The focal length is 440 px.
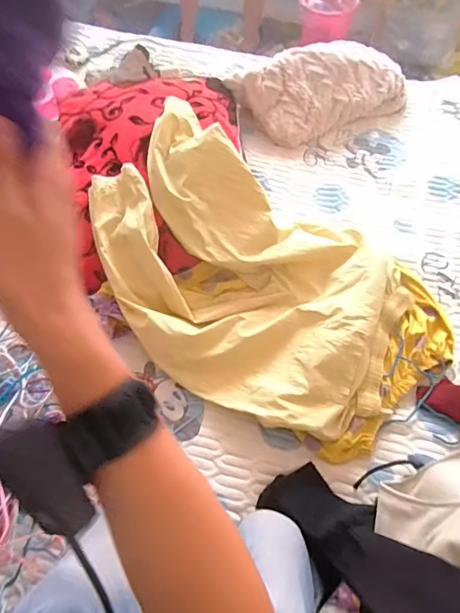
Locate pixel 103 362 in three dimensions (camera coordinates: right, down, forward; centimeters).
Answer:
(-7.5, 3.3, 26.4)

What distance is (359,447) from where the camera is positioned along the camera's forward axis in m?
0.769

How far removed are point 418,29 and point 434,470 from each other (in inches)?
86.50

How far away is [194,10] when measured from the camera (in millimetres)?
1980

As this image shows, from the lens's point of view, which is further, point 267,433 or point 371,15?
point 371,15

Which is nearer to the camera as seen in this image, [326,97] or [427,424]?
[427,424]

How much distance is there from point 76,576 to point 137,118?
881mm

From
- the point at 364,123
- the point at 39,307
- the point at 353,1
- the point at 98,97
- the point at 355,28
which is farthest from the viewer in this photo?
the point at 355,28

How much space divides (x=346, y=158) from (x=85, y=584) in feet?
3.499

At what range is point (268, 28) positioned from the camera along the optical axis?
210.9cm

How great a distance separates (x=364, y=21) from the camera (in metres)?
2.073

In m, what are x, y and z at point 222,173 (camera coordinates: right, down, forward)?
(-0.014, -0.270, 0.905)

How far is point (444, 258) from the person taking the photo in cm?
100.0

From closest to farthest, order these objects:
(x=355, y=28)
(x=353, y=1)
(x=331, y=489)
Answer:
(x=331, y=489) → (x=353, y=1) → (x=355, y=28)

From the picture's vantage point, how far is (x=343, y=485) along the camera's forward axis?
0.747 metres

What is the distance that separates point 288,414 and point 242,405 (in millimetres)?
83

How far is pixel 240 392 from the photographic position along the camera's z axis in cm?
81.2

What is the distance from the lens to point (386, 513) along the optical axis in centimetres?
58.8

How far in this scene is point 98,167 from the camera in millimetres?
965

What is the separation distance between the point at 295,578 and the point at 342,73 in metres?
1.169

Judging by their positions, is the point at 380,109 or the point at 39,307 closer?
the point at 39,307

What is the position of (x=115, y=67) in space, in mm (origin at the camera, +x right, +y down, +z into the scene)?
(-327, -685, 1291)

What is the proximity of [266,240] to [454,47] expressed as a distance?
5.927 feet
